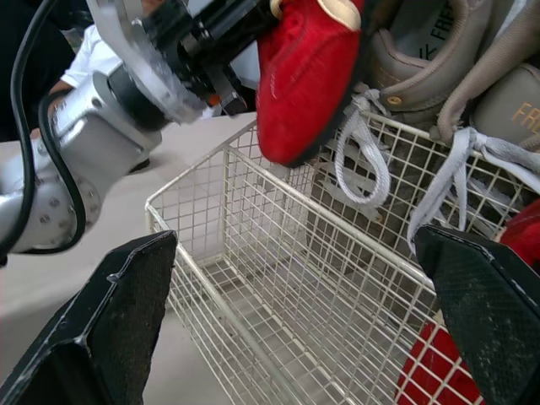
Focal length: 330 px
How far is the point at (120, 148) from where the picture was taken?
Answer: About 20.7 centimeters
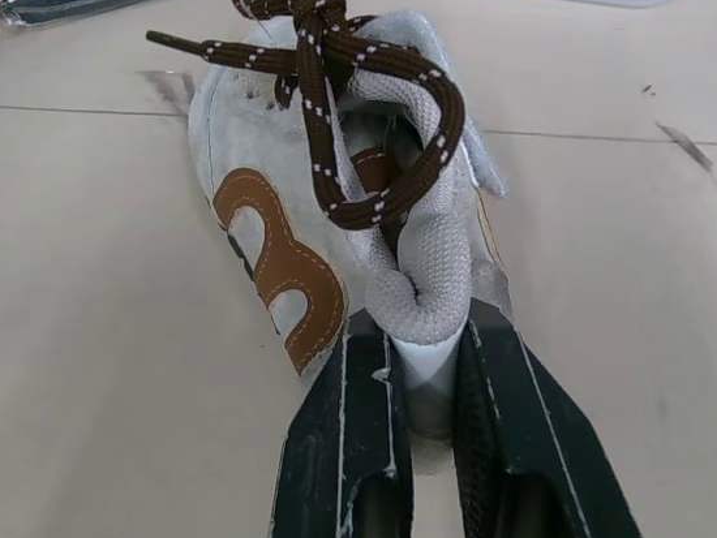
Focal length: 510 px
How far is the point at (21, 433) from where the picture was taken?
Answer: About 13.7 centimeters
